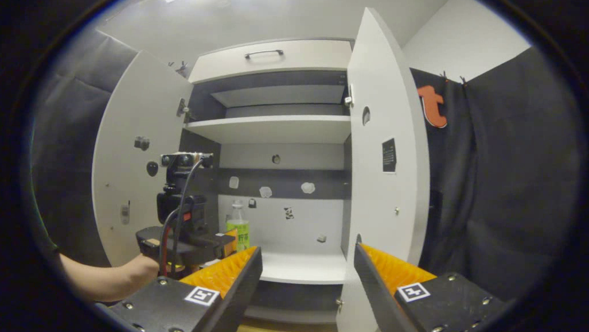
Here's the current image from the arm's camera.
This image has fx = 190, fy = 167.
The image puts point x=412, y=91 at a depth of 14.0 centimeters.
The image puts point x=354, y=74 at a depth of 34.6 centimeters.
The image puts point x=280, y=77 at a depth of 48.2 centimeters.
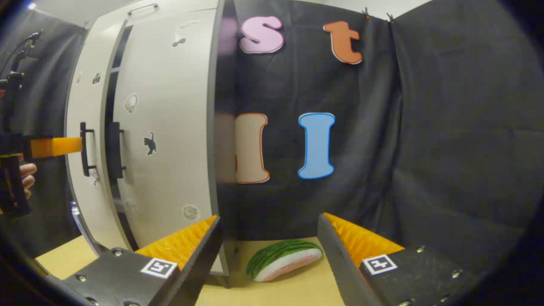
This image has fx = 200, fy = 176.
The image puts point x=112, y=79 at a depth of 35.6 centimeters.
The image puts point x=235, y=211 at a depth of 71.4 centimeters.
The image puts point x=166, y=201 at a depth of 41.5 centimeters.
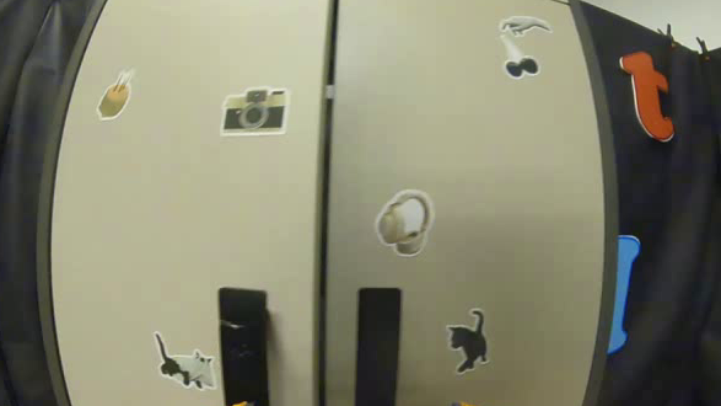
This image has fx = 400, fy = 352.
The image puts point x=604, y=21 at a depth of 79.2 centimeters.
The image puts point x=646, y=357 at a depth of 67.4 centimeters.
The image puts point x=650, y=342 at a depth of 67.9 centimeters.
